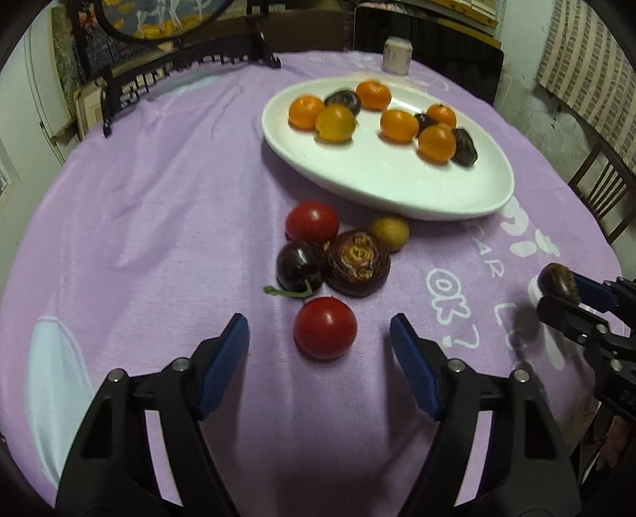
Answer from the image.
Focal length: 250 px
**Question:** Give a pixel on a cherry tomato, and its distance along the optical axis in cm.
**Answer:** (326, 328), 10cm

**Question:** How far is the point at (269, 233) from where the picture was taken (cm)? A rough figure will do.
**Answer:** It's roughly 16cm from the lens.

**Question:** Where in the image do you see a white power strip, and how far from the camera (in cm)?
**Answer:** I can't see the white power strip here.

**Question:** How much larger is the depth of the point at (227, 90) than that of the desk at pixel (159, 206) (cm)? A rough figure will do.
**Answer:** 15cm more distance.

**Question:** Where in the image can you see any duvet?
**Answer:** No duvet in view, so I can't say.

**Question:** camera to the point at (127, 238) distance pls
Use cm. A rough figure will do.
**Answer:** Close to 15cm.

